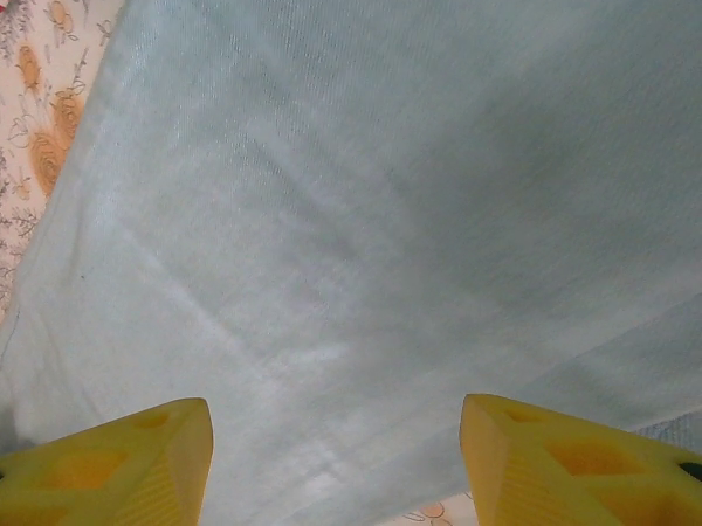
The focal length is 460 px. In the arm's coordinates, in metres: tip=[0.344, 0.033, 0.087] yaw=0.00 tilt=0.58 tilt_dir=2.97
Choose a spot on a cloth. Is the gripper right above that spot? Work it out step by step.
Cloth: pixel (359, 198)
Where the gripper would land: (456, 286)
Gap right in the picture: about -0.036 m
Gap up in the picture: about 0.026 m
Picture right, in the arm's axes = (cos(yaw), sin(yaw)) = (cos(0.00), sin(0.00)) = (1.000, 0.000)
Picture up, in the arm's axes = (-sin(yaw), cos(yaw)) = (0.000, 1.000)
Move = gap right * picture right + gap up * picture up = -0.036 * (1.000, 0.000) + 0.026 * (0.000, 1.000) = (-0.036, 0.026) m
New position = tip + move = (0.344, 0.033) + (-0.036, 0.026) = (0.308, 0.059) m
Distance to move = sqrt((-0.036)^2 + 0.026^2) = 0.044 m
Lined up (within 0.02 m)? 0.044 >= 0.02, so no
